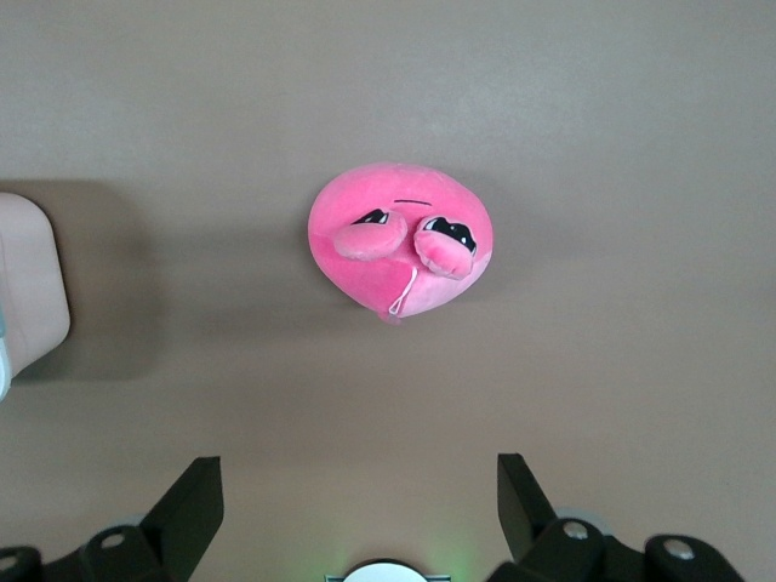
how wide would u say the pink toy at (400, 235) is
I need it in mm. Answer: about 162 mm
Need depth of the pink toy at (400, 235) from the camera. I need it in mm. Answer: about 372 mm
